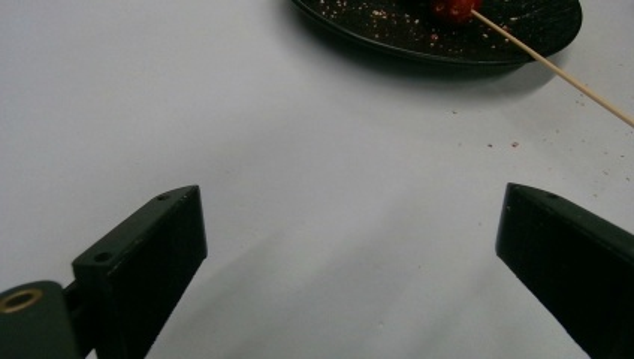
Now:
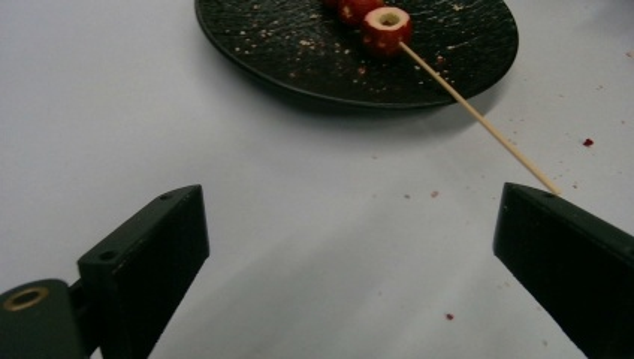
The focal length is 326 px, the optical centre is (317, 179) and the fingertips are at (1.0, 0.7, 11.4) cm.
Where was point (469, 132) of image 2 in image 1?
[539, 94]
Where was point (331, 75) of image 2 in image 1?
[408, 39]
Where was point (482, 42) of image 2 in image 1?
[544, 14]
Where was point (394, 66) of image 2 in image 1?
[463, 34]
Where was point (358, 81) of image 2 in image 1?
[434, 44]
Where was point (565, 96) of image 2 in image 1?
[625, 65]
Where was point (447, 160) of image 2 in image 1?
[522, 117]
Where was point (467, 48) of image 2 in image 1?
[530, 19]
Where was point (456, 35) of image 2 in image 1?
[517, 8]
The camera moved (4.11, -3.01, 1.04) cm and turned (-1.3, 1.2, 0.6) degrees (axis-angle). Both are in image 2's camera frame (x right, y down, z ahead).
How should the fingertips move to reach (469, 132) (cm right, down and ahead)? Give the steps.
Same point in image 1: (539, 94)
Lens distortion: small
Without the rotation = (539, 94) rotated by (1.3, -1.2, -0.6) degrees = (530, 85)
Shift in x = 530 - 469 = 61 px
Pixels from centre = 530 - 317 = 213 px
Depth = (focal length · move right - pixels from centre · move ahead) / shift = (326 · 4.11 - 213 · 1.04) / 61 = (1339.86 - 221.52) / 61 = 1118.34 / 61 = 18.3 cm
Right of the camera = (x - centre x) · depth / focal length = (469 - 317) · 18.3 / 326 = 8.5 cm
Down from the camera = (y - centre y) · depth / focal length = (132 - 179) · 18.3 / 326 = -2.6 cm
Offset = (right, down, depth) - fingertips = (8.5, -2.6, 18.3) - (1.0, 0.7, 11.4) = (7.5, -3.3, 6.9) cm
Is that point where the fingertips would close? no
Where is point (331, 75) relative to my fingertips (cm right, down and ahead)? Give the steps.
Same point in image 1: (408, 39)
Lens distortion: small
Without the rotation = (408, 39) rotated by (1.3, -1.2, -0.6) degrees = (400, 30)
Shift in x = 400 - 331 = 69 px
Pixels from centre = 400 - 317 = 83 px
Depth = (focal length · move right - pixels from centre · move ahead) / shift = (326 · 4.11 - 83 · 1.04) / 69 = (1339.86 - 86.32) / 69 = 1253.54 / 69 = 18.2 cm
Right of the camera = (x - centre x) · depth / focal length = (331 - 317) · 18.2 / 326 = 0.8 cm
Down from the camera = (y - centre y) · depth / focal length = (75 - 179) · 18.2 / 326 = -5.8 cm
Offset = (right, down, depth) - fingertips = (0.8, -5.8, 18.2) - (1.0, 0.7, 11.4) = (-0.2, -6.5, 6.8) cm
Is that point where the fingertips would close? no
